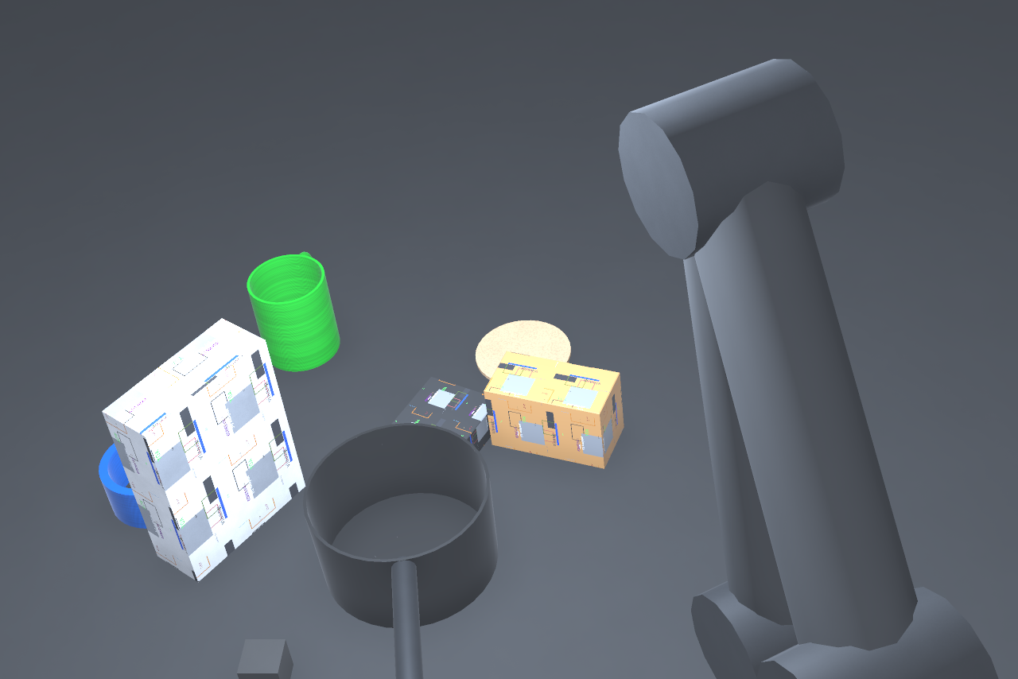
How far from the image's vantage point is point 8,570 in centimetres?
149.8

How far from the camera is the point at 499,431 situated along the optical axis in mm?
1540

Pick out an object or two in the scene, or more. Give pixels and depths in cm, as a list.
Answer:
- pot [402,515]: 149.4 cm

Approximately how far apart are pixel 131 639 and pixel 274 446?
220 mm

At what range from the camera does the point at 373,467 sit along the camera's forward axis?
1482 mm

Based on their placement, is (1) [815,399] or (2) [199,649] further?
(2) [199,649]

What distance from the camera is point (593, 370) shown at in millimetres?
1514

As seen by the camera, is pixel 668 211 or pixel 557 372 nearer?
pixel 668 211

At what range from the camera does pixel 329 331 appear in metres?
1.67

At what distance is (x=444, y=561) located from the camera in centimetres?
135.0

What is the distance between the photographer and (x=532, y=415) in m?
1.50

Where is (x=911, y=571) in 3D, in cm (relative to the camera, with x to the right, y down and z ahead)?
(36.1, 20.8, 138.5)

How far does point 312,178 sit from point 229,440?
60.0 centimetres

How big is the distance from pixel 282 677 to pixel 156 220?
758mm

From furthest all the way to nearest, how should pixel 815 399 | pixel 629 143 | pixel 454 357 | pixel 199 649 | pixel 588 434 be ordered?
pixel 454 357
pixel 588 434
pixel 199 649
pixel 629 143
pixel 815 399

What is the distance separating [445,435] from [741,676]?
1.462 feet

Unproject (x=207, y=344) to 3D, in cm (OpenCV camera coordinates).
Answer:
(-27.5, 0.5, 141.5)

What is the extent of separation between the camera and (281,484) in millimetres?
1508
